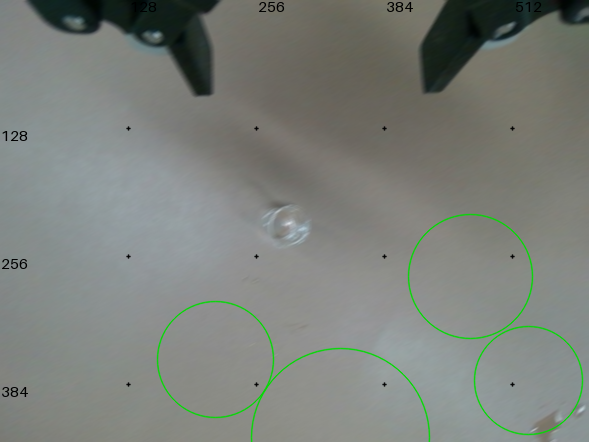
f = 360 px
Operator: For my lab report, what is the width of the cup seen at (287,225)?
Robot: 6.3 centimetres
